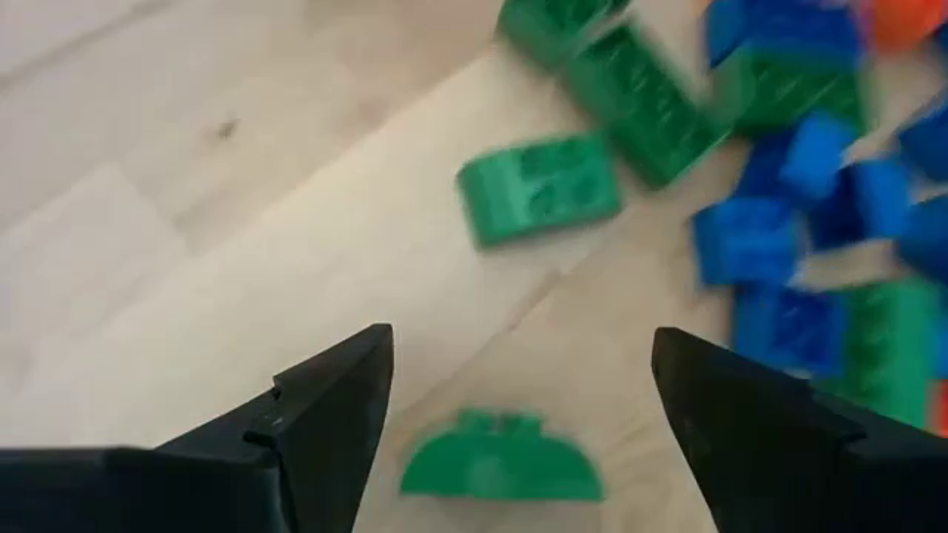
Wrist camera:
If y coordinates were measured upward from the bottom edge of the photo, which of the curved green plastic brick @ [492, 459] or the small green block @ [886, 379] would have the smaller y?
The curved green plastic brick
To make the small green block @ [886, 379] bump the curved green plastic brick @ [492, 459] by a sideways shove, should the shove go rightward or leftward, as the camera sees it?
Leftward
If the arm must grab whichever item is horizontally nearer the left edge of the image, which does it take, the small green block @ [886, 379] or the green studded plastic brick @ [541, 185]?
The green studded plastic brick
